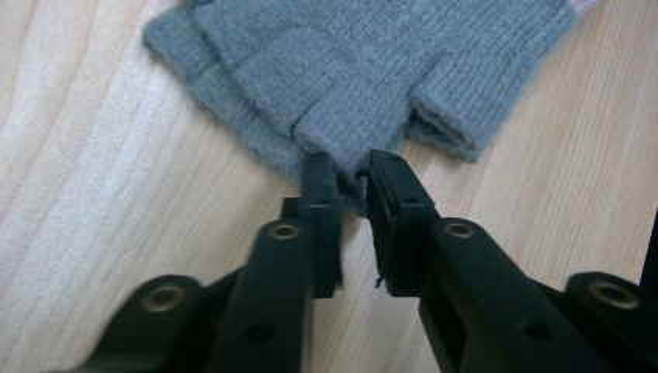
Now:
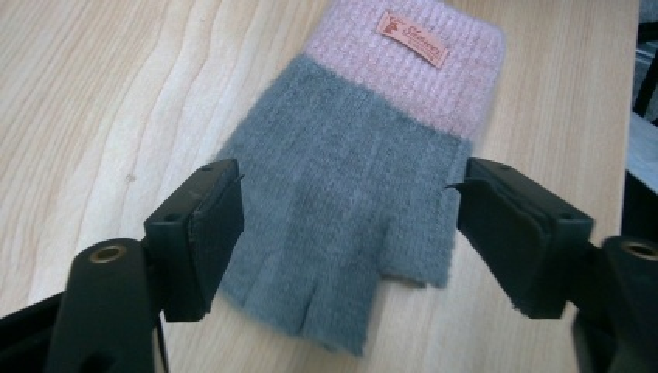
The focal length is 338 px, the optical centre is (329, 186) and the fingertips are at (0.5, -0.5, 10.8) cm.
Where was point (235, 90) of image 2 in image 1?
out of view
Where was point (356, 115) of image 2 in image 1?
out of view
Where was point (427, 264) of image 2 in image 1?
[469, 116]
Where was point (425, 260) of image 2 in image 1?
[470, 112]
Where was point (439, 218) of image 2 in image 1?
[503, 79]
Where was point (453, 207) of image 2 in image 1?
[522, 76]
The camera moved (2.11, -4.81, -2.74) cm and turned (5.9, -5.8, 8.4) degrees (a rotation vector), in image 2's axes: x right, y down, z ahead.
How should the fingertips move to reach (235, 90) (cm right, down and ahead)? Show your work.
In image 1: out of view, so can't triangulate
Estimated depth: about 17.0 cm
Right of the camera = (x - centre x) * depth / focal length = (235 - 329) * 17.0 / 338 = -4.7 cm
Down from the camera = (y - centre y) * depth / focal length = (90 - 186) * 17.0 / 338 = -4.8 cm
From the fingertips = (right, down, depth) - fingertips = (-4.7, -4.8, 17.0) - (0.5, -0.5, 10.8) = (-5.2, -4.3, 6.2) cm
Between the fingers? no
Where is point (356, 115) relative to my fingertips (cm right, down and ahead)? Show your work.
In image 1: out of view, so can't triangulate
Estimated depth: about 16.4 cm
Right of the camera = (x - centre x) * depth / focal length = (356 - 329) * 16.4 / 338 = 1.3 cm
Down from the camera = (y - centre y) * depth / focal length = (115 - 186) * 16.4 / 338 = -3.4 cm
From the fingertips = (right, down, depth) - fingertips = (1.3, -3.4, 16.4) - (0.5, -0.5, 10.8) = (0.8, -2.9, 5.6) cm
Between the fingers? no
